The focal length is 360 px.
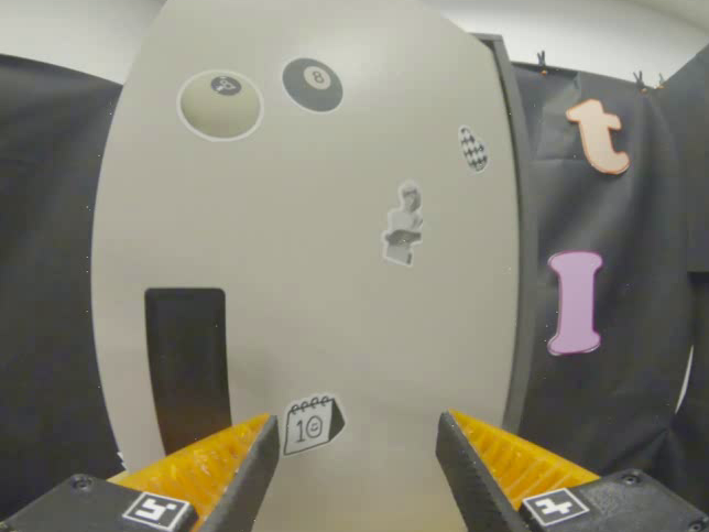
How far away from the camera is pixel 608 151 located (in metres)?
0.822

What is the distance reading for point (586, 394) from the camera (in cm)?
80.7

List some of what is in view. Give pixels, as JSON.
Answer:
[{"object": "black vertical handle", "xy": [188, 369]}, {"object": "shoe cabinet door", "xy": [313, 296]}]

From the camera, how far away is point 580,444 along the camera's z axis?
0.793 meters

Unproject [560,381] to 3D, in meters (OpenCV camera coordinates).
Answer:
(0.574, 0.355, 0.833)

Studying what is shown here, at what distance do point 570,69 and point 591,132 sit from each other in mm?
283

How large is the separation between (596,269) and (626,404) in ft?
1.566

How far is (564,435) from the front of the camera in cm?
81.2

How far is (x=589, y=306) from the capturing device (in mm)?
827

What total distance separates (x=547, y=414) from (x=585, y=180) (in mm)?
768

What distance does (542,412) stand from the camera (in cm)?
83.9

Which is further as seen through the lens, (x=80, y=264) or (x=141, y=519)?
(x=80, y=264)

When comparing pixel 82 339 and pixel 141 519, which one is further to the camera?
pixel 82 339

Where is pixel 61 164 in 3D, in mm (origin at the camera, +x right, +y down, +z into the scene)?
(-897, -381, 797)

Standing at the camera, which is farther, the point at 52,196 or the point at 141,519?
the point at 52,196

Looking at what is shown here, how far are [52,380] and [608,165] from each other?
1.790 meters

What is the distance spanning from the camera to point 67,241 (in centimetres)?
83.8

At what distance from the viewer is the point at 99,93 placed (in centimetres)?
86.2
